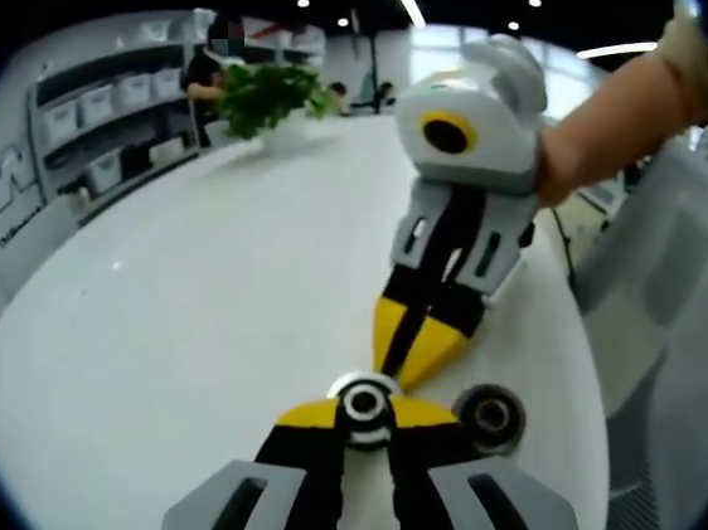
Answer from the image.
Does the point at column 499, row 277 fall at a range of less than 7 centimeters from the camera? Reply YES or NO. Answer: NO.
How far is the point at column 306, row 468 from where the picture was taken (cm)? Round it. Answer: About 6 centimeters.
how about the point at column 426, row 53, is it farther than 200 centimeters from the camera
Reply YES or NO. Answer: YES.
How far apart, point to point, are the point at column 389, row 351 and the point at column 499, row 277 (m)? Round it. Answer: About 0.07 meters.
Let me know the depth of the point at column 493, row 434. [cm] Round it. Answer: About 10 centimeters.
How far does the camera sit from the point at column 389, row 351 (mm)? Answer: About 141 millimeters.
